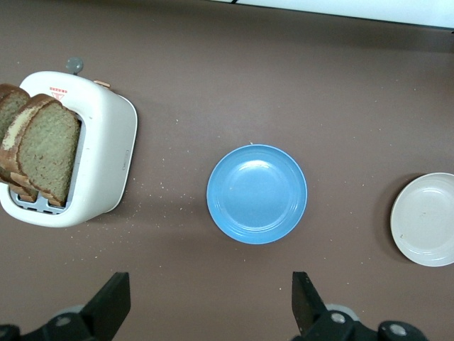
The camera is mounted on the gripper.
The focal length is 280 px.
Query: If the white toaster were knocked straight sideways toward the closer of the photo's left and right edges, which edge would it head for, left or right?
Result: Left.
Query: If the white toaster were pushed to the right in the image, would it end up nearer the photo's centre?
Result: Yes.
